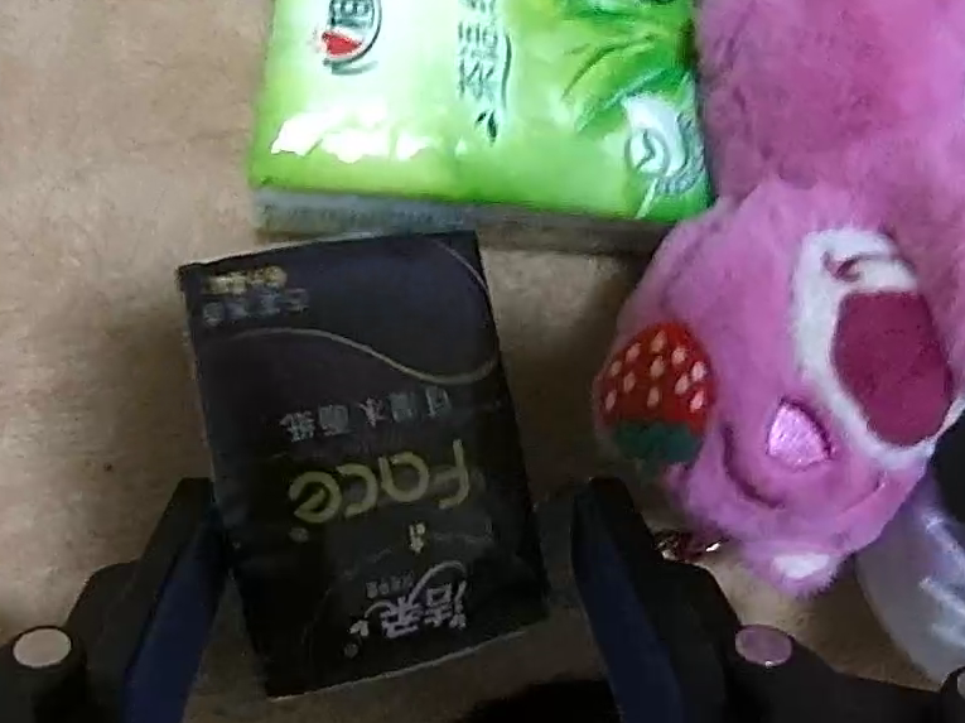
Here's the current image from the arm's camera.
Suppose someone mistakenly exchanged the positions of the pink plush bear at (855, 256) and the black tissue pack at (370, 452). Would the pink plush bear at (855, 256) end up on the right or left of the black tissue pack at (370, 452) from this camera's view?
Left.
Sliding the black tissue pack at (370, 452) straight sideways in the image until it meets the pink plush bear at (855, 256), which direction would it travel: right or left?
Right.
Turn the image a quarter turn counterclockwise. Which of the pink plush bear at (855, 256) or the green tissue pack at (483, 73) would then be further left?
The green tissue pack.
